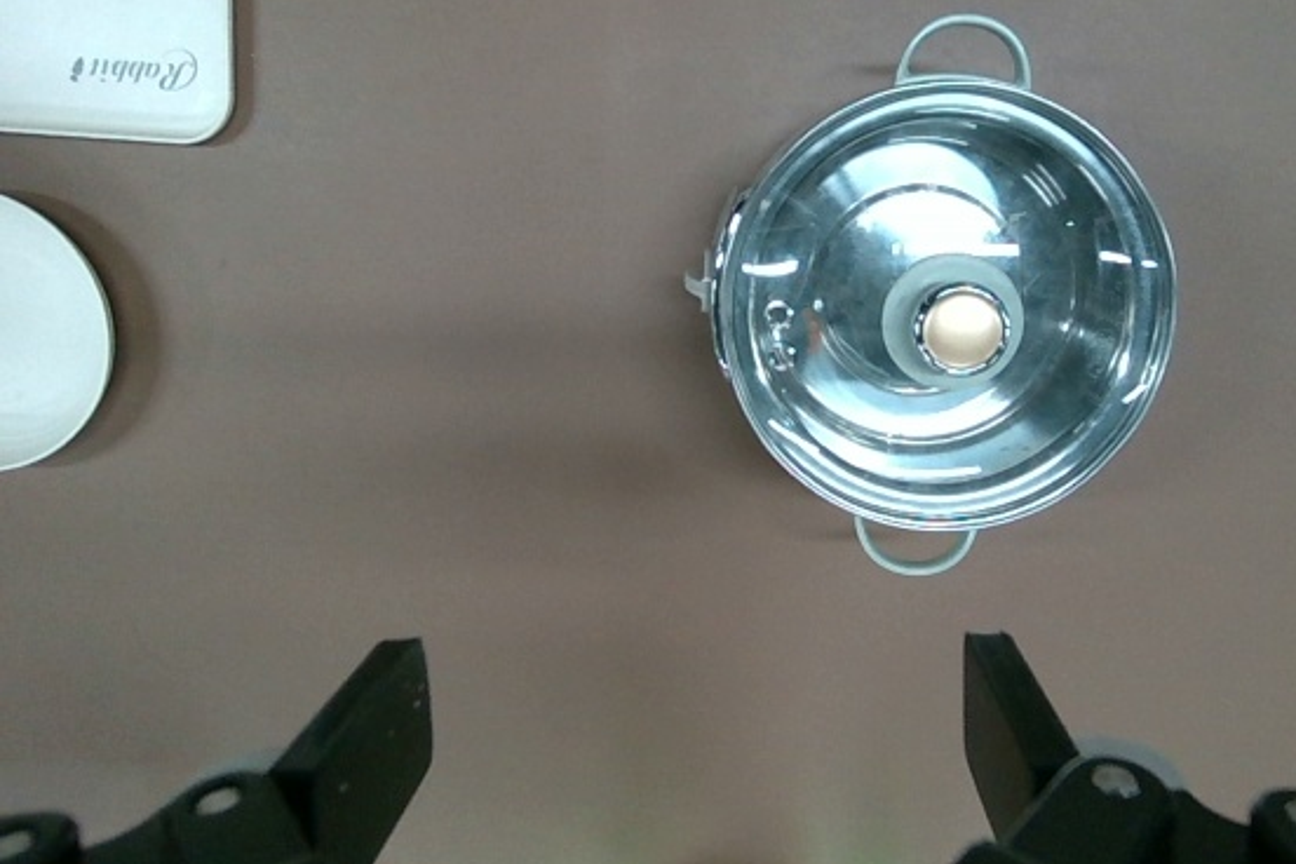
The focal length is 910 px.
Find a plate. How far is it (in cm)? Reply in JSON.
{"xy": [55, 311], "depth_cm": 62.3}
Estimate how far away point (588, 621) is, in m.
0.651
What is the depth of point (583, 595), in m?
0.648
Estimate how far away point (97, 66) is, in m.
0.606
